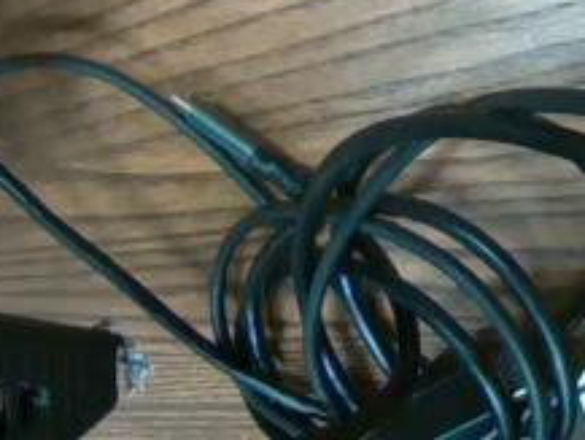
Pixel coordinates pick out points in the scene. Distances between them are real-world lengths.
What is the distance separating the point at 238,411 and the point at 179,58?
0.325ft

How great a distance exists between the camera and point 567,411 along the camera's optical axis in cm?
18.0

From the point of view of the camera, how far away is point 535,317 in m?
0.18

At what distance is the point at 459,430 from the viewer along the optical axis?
19.4cm

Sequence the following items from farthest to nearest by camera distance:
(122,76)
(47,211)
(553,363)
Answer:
(47,211), (122,76), (553,363)

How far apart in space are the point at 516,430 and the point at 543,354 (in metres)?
0.02

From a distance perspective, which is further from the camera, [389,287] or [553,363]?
[389,287]

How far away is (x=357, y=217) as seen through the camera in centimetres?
19.8

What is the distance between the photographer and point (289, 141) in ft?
0.75

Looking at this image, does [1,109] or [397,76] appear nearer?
[397,76]

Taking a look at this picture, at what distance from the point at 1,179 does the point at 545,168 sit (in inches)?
6.36

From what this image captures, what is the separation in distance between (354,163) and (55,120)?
10.3 centimetres

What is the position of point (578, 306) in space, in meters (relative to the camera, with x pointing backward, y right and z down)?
(-0.196, 0.066, 0.020)

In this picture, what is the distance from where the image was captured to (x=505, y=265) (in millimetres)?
178

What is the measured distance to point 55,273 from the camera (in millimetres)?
276

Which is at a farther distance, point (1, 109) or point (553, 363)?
point (1, 109)

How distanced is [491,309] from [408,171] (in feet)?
0.16

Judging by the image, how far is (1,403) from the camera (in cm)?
15.1

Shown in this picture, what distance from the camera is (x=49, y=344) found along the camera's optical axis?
0.501 feet

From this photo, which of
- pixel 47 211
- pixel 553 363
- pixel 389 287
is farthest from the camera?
pixel 47 211

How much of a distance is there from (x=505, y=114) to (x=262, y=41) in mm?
67

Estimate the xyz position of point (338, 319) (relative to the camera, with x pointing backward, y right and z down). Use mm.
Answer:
(-230, 13, 26)

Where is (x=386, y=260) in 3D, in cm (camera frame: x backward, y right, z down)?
(-20.9, 2.3, 1.0)
